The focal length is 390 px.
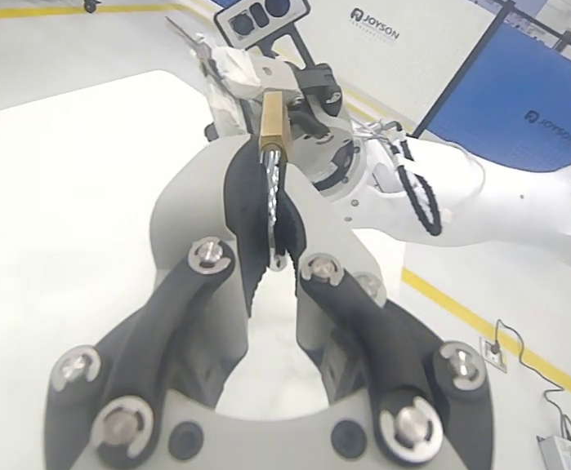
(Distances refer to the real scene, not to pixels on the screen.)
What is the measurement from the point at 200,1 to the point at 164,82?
2961 mm

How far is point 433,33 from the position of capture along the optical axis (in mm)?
2628

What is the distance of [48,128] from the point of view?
49.7 centimetres

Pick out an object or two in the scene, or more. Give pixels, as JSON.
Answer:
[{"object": "key", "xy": [183, 35]}]

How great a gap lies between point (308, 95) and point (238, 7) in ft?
0.369

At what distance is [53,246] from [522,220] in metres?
0.468

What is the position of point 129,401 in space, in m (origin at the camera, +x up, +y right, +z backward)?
(-0.027, -0.026, -0.067)

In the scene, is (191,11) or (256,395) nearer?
(256,395)

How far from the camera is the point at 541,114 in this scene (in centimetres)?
267.7

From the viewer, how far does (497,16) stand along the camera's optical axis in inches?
96.05

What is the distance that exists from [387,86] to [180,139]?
2.731 metres

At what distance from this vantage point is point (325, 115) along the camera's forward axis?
8.54 inches

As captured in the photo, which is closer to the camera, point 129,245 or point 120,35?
point 129,245

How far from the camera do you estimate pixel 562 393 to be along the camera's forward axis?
172.2 centimetres

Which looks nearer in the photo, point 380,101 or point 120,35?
point 120,35

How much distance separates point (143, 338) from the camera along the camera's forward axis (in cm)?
7.6

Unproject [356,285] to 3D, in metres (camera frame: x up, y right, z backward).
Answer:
(-0.011, 0.016, -0.091)

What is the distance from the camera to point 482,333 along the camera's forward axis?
1803mm
